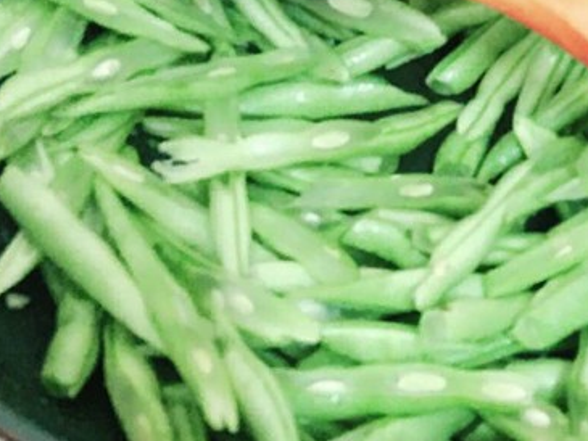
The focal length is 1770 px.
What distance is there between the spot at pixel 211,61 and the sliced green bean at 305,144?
Approximately 3.0 cm.
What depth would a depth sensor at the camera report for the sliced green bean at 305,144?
Approximately 38.2 cm.
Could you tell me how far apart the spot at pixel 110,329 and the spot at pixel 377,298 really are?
Approximately 5.4 cm.
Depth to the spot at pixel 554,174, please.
Approximately 37.4 cm.
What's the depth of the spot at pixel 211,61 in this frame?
Approximately 39.3 cm.
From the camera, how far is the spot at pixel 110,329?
Approximately 35.4 cm.
